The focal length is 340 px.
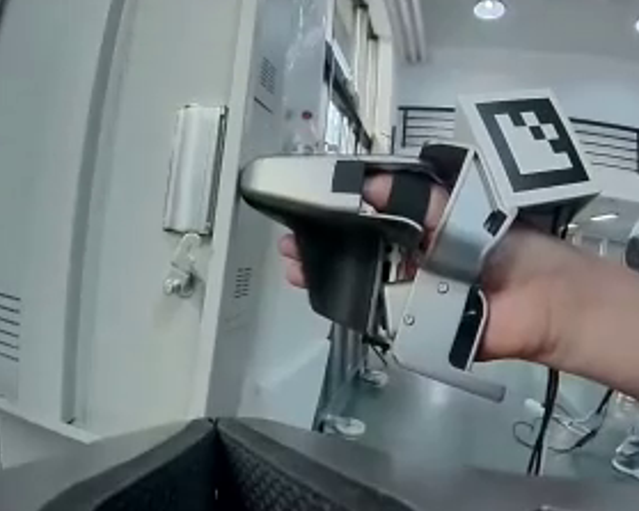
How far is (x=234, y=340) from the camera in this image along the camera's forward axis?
2.335 feet

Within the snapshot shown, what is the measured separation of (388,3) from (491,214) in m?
6.046

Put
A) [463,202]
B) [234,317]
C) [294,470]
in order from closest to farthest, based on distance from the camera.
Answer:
1. [294,470]
2. [463,202]
3. [234,317]

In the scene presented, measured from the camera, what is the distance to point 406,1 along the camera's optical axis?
16.050 feet

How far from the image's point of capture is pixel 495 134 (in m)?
0.169

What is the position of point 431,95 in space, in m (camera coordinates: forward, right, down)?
(6.018, 2.078, -2.762)

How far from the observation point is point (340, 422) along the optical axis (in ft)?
4.609

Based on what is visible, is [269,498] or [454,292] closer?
[269,498]

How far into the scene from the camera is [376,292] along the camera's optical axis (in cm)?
21.9

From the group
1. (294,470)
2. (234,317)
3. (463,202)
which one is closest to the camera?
(294,470)

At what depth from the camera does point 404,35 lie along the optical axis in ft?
18.908

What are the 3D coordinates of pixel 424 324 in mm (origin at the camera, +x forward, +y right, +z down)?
(174, 52, 33)

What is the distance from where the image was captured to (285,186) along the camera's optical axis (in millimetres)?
195

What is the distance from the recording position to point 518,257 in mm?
173

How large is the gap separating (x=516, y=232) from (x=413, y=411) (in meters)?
2.106

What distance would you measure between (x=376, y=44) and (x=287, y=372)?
6.262 meters

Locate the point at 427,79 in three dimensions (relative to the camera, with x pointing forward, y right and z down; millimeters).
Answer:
(6028, 2043, -3077)

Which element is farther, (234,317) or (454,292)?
(234,317)

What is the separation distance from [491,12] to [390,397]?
5868 millimetres

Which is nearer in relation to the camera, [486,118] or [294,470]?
[294,470]

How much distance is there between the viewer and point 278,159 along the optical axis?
0.650ft

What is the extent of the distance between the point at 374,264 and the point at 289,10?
0.819 meters

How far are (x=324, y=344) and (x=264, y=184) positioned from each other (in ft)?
3.464
